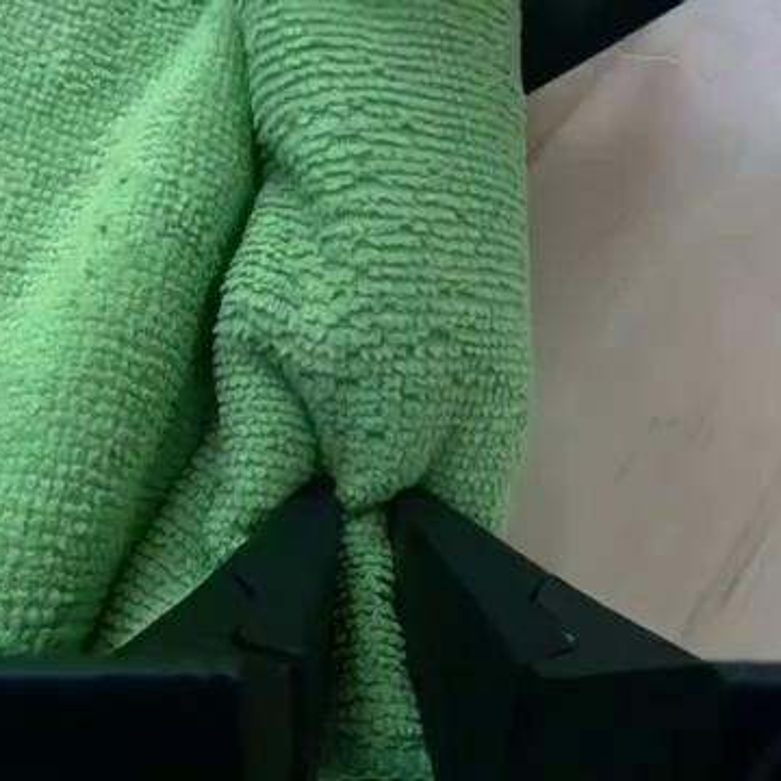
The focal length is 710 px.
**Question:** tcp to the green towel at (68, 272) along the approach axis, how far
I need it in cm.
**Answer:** 2.0 cm

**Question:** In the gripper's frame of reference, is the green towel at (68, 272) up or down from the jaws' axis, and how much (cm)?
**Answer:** 3.5 cm up

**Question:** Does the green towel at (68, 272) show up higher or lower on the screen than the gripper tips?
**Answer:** higher

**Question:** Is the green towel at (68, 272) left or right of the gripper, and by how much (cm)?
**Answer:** 5.0 cm left

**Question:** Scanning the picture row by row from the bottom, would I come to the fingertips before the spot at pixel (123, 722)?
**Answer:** no

